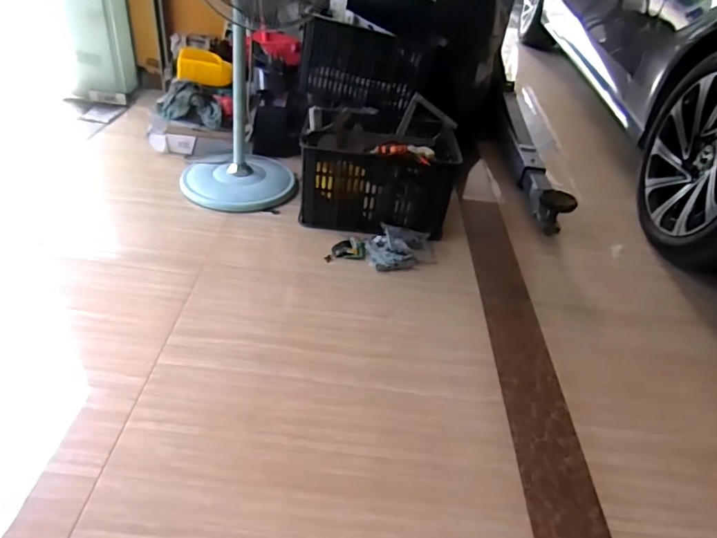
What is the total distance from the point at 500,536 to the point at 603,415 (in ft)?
1.545

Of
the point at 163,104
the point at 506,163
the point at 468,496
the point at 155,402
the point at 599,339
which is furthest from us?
the point at 506,163

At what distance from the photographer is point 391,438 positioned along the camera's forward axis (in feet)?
3.418

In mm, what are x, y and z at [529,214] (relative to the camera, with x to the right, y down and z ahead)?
(640, -204, 1884)

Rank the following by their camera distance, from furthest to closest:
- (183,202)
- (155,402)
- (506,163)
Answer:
(506,163), (183,202), (155,402)

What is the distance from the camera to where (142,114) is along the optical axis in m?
2.517

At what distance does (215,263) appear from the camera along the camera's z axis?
1507mm

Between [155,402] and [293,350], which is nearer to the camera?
[155,402]

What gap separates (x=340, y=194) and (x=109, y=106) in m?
1.526

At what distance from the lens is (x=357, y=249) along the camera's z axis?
1580 millimetres

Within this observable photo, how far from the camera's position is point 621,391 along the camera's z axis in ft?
4.122

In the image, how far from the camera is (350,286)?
1450mm

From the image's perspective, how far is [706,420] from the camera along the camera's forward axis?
1.172m

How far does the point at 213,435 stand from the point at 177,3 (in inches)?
83.65

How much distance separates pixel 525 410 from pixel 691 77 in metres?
1.331

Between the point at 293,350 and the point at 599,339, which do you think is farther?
the point at 599,339

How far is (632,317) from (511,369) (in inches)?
17.75

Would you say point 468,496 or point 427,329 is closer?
point 468,496

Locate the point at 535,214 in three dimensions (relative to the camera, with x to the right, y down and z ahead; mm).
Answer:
(646, -198, 1834)

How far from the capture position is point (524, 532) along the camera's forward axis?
937 mm

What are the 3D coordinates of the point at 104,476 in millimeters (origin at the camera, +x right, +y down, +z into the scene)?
(-469, 382, 927)

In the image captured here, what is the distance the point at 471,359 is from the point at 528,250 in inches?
22.30

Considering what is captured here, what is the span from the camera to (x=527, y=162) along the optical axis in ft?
6.740
